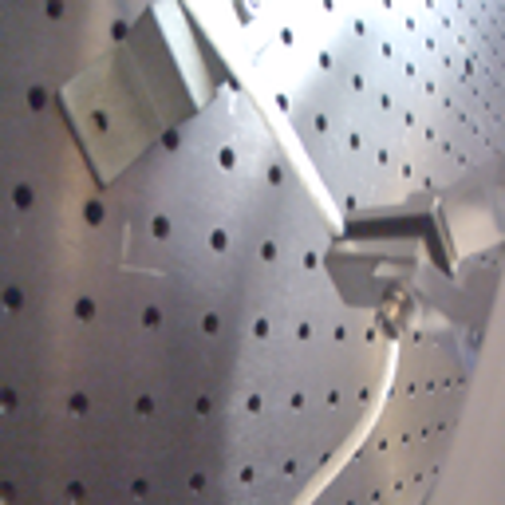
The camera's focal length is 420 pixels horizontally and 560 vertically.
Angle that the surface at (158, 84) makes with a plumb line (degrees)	0°
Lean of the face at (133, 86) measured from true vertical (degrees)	86°
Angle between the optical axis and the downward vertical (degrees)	36°
